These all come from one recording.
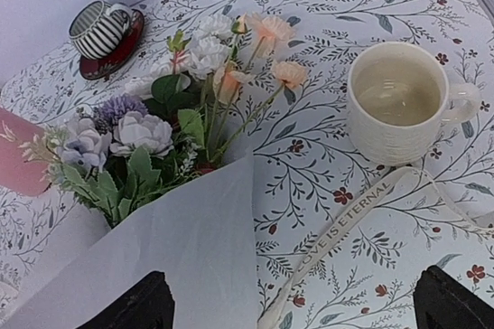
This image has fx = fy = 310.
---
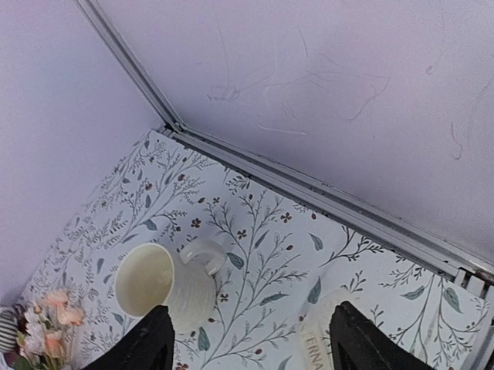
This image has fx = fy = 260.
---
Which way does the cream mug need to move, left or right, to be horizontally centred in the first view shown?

Left

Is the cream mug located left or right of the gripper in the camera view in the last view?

Left

